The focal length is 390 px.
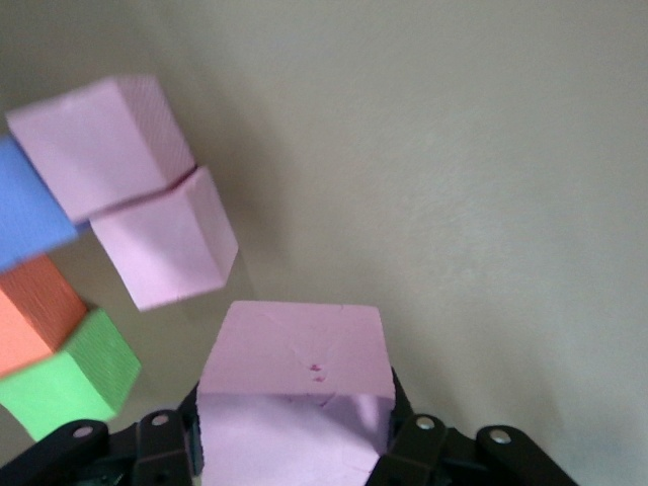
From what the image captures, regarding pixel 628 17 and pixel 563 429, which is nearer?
pixel 628 17

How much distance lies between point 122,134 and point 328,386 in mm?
169

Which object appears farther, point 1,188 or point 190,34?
point 190,34

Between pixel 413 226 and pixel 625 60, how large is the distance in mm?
174

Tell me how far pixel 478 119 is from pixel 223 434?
0.25m

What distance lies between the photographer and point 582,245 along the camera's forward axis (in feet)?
1.01

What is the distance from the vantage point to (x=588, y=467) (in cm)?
41.3

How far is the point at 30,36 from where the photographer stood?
0.772 ft

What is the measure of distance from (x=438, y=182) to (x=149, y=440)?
24.1 cm

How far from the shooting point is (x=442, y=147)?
27.3 cm

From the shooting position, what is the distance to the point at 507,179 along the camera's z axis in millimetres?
284

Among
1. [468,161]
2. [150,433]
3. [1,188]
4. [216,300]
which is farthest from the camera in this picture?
[216,300]

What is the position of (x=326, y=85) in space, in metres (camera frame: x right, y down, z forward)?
(0.000, -0.105, 0.254)

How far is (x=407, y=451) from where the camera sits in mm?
98

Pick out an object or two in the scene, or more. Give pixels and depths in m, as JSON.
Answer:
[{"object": "pink block", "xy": [297, 391], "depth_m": 0.118}, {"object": "green block", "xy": [66, 376], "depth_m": 0.263}]

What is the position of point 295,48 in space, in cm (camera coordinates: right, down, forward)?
(-2.0, -12.5, 24.4)

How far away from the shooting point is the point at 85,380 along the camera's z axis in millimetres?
266

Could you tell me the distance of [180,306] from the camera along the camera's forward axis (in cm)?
31.3
